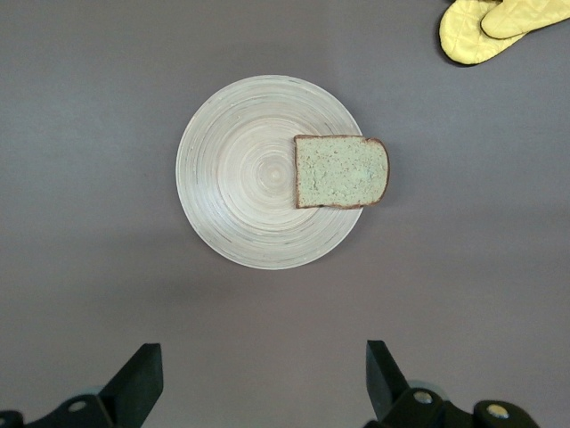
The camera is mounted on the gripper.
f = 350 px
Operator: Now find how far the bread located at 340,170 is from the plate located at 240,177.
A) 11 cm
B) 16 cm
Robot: B
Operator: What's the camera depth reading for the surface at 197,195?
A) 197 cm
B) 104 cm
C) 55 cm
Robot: C
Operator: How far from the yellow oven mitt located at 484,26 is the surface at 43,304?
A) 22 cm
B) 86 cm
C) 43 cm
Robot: B
